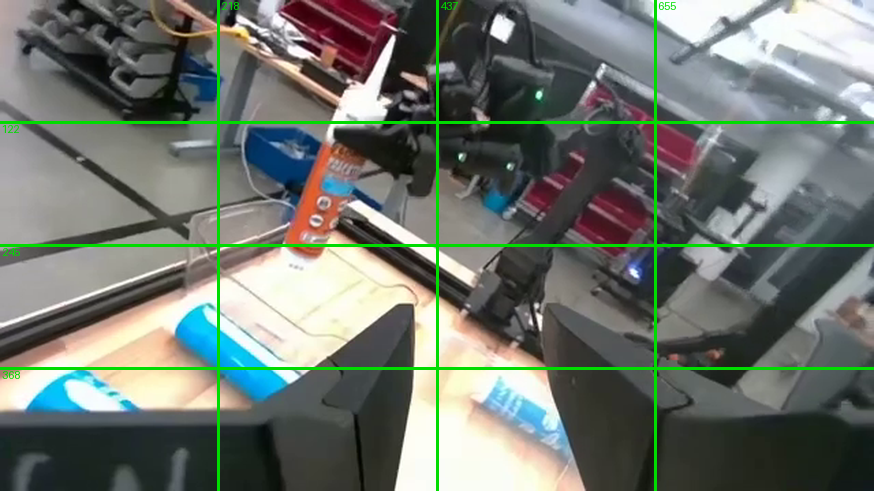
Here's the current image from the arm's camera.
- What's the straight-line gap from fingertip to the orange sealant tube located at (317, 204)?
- I'd put it at 0.421 metres.
